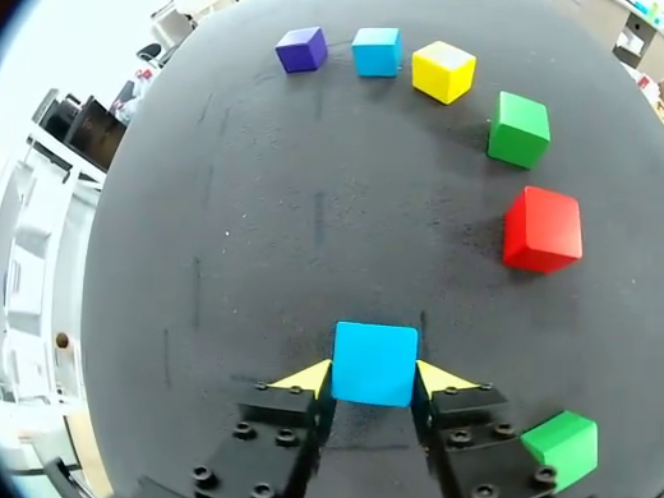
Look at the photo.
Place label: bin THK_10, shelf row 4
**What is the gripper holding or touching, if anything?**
A blue cube

**The green cube @ (520, 129) and the yellow cube @ (443, 72): which is further from the camera?**
The yellow cube is further away.

**What's the depth of the red cube @ (542, 230) in this frame? Roughly is fine.**
Roughly 86 mm.

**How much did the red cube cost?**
I can't tell the red cube's price from the photo.

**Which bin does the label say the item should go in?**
The label says it should go in bin THK_10.

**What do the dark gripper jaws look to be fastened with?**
Dark screws or bolts

**Check: point (493, 179) nearer than 50 mm to camera? Answer yes or no.**
No

